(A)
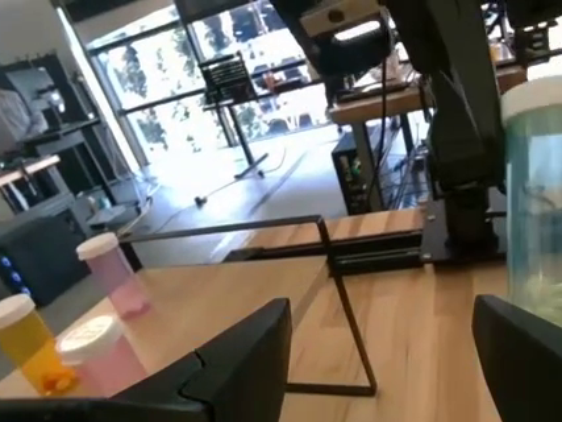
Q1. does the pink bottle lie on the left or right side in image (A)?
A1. left

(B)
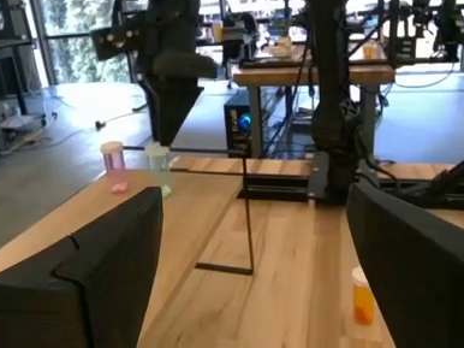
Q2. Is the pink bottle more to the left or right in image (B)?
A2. left

